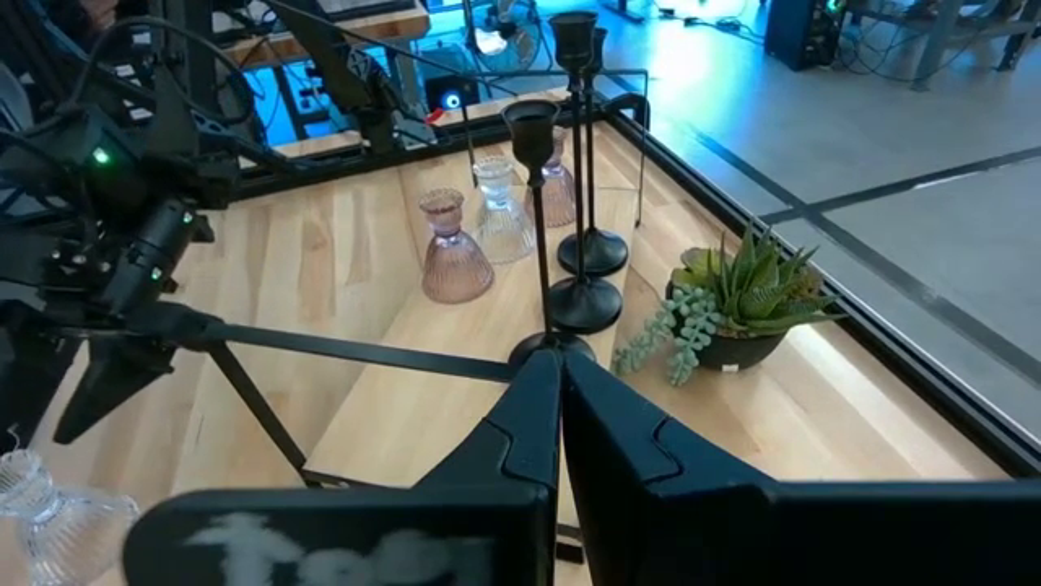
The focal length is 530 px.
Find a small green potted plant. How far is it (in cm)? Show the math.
Position in the image: (742, 295)
Edge pixels: (631, 338), (819, 274)
Size in pixels = sqrt((819 - 631)**2 + (338 - 274)**2) = 199 px
True size ~ 15.5 cm
Depth = focal length * true size / size in pixels = 530 * 15.5 / 199 = 41.3 cm
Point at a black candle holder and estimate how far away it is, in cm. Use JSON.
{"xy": [529, 116], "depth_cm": 36.8}
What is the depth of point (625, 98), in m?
0.86
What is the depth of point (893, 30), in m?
3.08
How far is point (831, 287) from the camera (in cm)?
49.3
